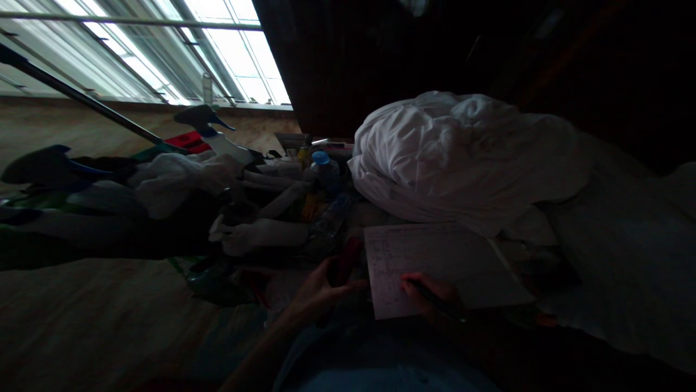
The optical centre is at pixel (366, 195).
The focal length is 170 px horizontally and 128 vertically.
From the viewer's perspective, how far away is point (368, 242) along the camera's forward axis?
0.39 meters

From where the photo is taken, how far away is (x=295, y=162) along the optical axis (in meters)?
0.46

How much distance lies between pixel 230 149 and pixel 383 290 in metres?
0.55

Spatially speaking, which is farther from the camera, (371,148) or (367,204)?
(367,204)

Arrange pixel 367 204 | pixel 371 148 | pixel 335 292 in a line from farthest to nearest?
pixel 367 204
pixel 371 148
pixel 335 292

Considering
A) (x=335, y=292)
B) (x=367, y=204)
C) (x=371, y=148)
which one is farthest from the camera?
(x=367, y=204)

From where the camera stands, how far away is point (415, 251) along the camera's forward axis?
0.38 m

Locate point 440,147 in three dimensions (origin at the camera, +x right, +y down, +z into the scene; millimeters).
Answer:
(111, -95, 259)

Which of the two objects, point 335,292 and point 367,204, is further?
point 367,204

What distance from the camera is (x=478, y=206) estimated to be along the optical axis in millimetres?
355

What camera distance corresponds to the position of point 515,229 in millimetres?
417

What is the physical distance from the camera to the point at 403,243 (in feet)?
1.30

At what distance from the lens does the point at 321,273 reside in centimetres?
27.5

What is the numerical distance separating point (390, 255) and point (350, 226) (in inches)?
5.67

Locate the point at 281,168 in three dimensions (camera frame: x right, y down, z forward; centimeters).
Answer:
(-22.2, -9.1, 44.7)

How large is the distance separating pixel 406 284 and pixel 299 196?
0.35 metres

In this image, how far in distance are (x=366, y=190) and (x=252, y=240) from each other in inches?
10.70

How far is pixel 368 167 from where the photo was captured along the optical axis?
16.11 inches

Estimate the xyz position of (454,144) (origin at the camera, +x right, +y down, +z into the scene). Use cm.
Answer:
(13.4, -10.3, 26.4)

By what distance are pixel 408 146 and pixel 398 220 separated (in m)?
0.27

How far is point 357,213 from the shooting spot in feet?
1.54

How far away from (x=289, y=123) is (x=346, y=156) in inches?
115.28

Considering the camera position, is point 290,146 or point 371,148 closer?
point 371,148
